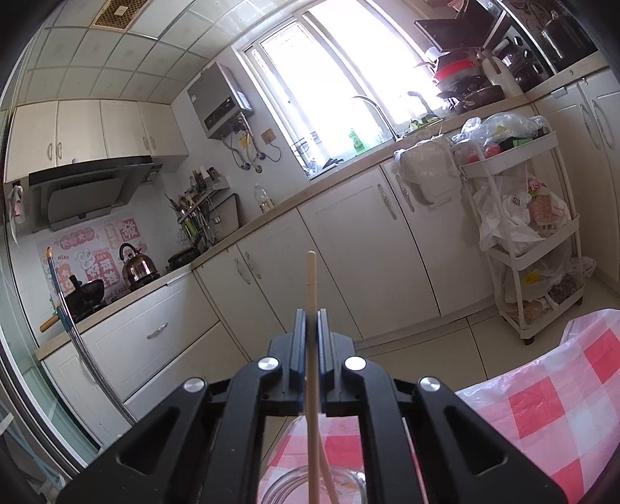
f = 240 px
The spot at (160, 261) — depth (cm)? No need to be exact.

159 centimeters.

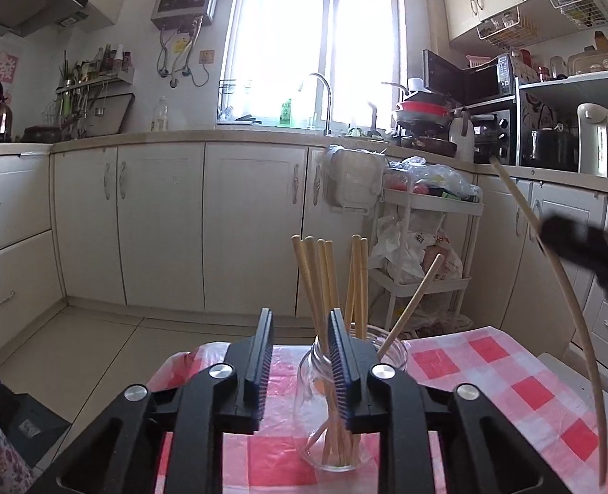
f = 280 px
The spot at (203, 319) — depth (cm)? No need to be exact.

112 centimeters.

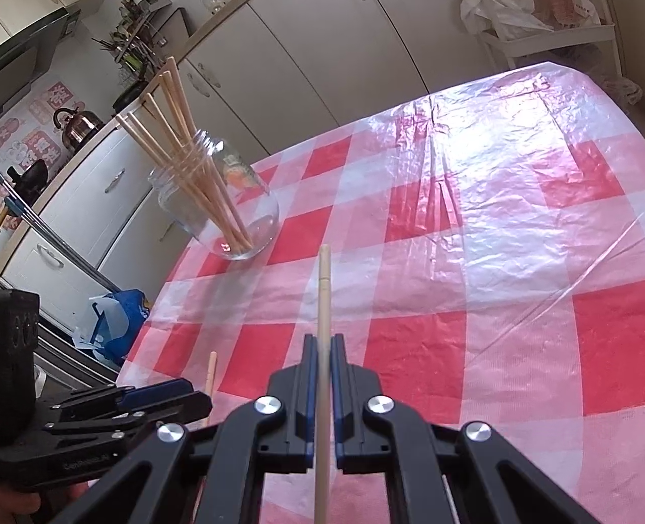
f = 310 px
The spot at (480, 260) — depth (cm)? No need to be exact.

15 centimeters.

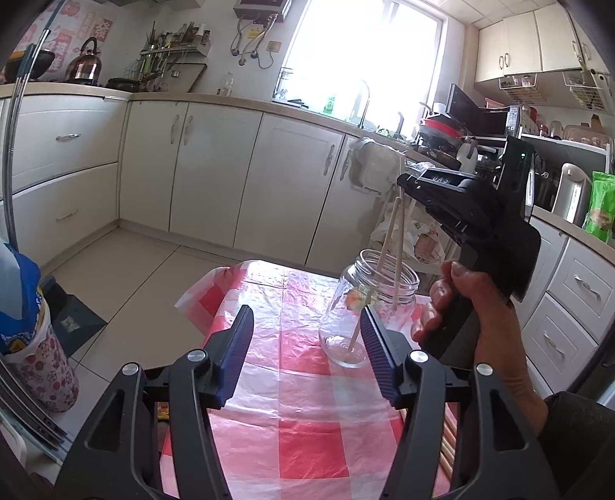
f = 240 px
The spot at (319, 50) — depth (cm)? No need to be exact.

124 centimeters.

